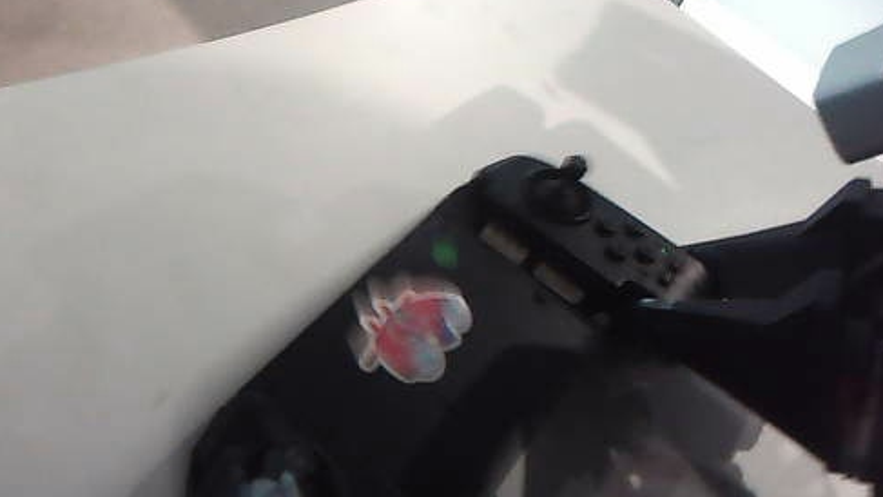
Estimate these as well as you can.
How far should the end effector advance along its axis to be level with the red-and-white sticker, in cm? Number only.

17.8

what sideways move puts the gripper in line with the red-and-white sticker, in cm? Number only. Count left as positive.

-3.8

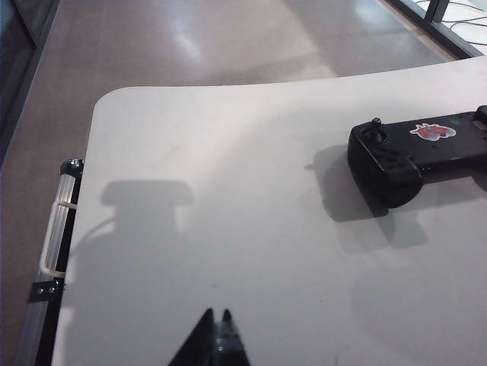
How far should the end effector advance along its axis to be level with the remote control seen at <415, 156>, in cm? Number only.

27.5

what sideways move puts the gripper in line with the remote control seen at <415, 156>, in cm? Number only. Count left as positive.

-18.3

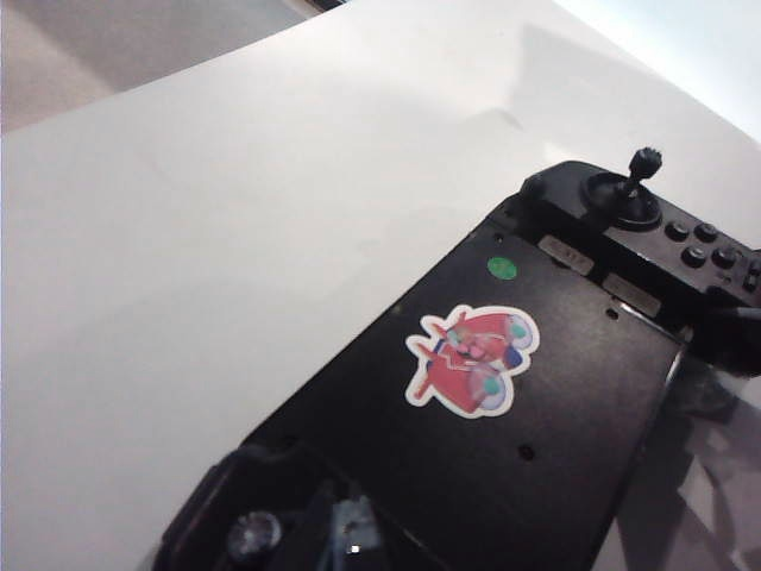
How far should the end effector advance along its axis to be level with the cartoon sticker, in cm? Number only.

6.0

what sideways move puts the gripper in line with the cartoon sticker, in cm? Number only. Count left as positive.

-3.1

